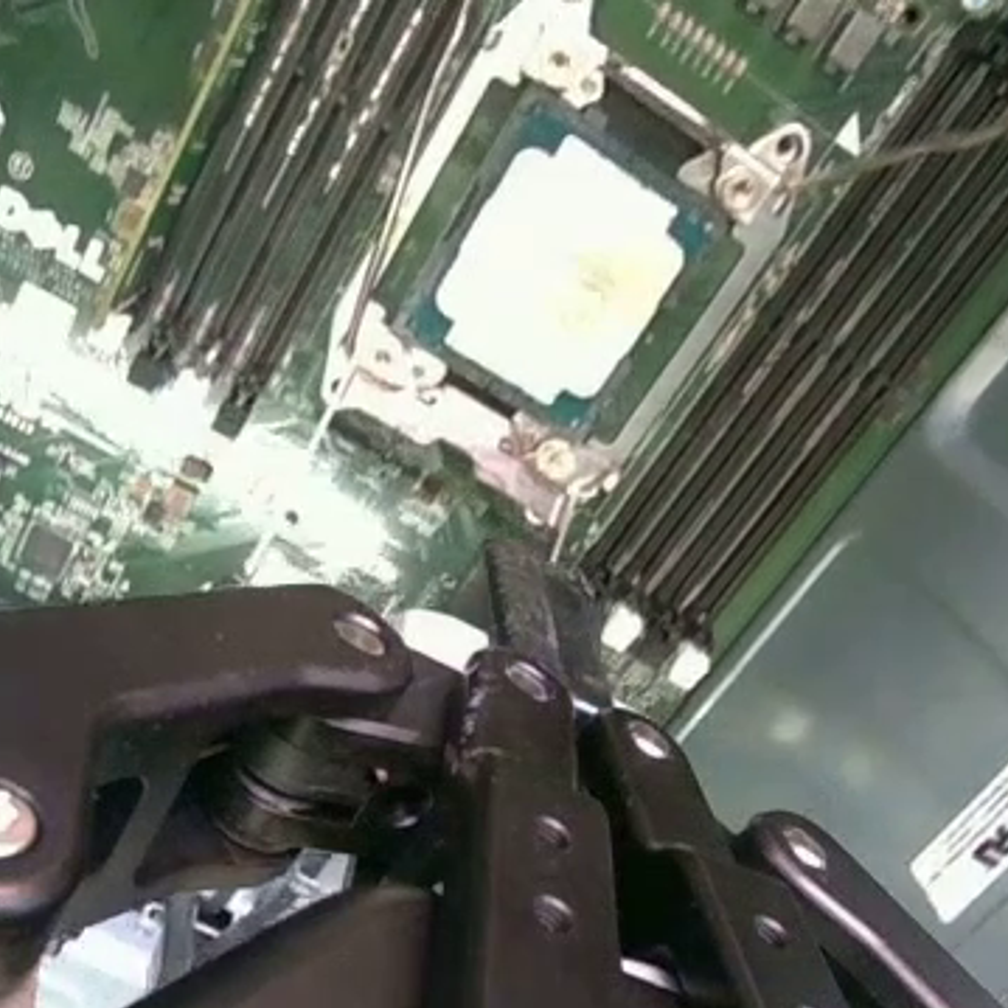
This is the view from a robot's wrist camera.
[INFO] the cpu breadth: 0.04 meters
